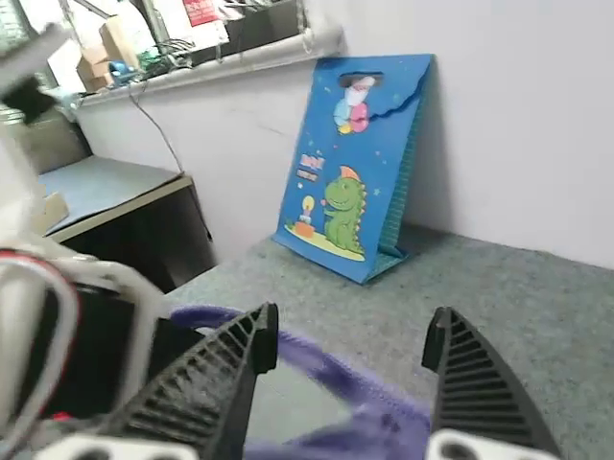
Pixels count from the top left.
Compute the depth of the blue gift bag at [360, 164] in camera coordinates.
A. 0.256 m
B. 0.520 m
B.
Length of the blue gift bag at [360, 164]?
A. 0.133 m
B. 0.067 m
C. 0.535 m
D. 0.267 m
D.
